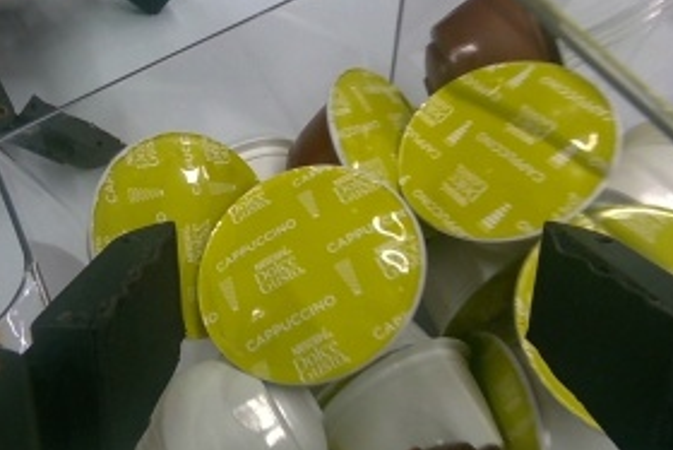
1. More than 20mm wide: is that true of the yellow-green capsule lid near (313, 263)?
yes
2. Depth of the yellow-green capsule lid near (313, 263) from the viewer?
11.6cm
